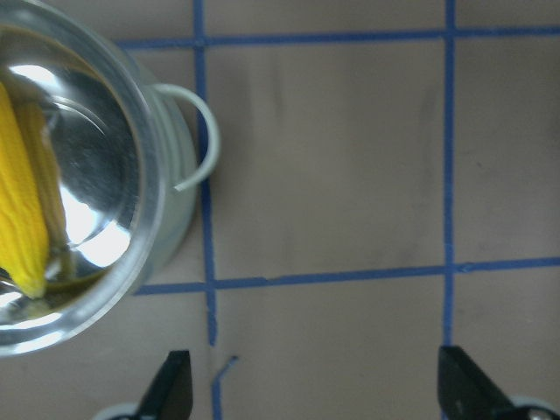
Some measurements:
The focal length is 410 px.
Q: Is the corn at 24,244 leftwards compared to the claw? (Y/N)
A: Y.
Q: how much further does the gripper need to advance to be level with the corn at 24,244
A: 14.3 centimetres.
